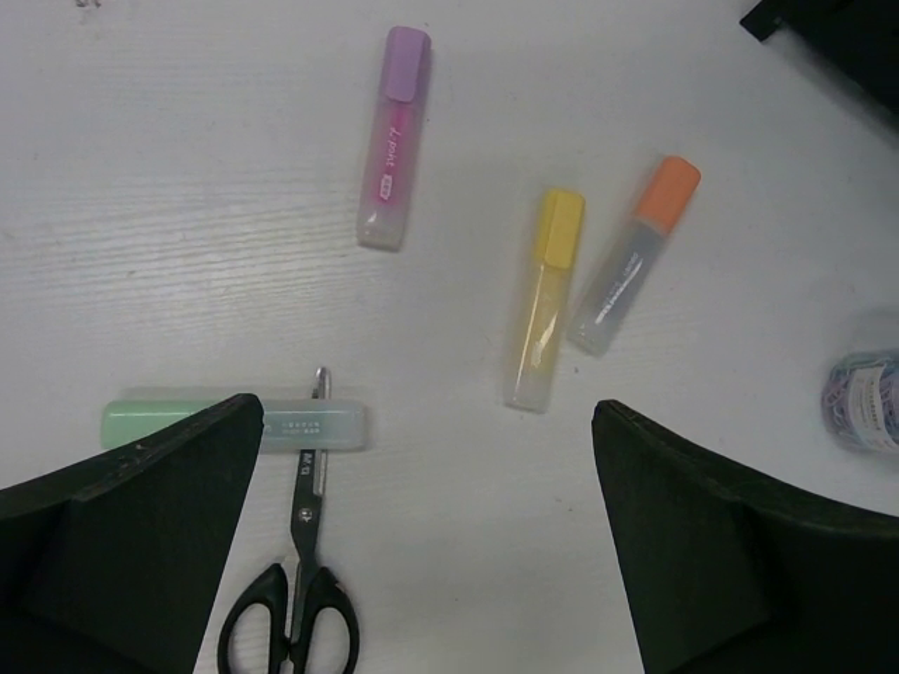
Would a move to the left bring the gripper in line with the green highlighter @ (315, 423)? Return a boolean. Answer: true
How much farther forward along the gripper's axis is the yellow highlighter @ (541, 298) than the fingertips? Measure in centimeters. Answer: 11.7 centimeters or so.
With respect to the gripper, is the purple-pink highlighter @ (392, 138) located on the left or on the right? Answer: Left, I think.
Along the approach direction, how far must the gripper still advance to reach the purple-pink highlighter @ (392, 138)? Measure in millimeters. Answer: I'd say 177 millimeters.
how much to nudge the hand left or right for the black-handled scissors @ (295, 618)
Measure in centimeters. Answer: Close to 6.4 centimeters to the left.
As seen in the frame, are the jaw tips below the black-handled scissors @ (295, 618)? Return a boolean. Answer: False.
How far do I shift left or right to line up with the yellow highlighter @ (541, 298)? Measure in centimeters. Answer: 5.5 centimeters to the right, roughly.
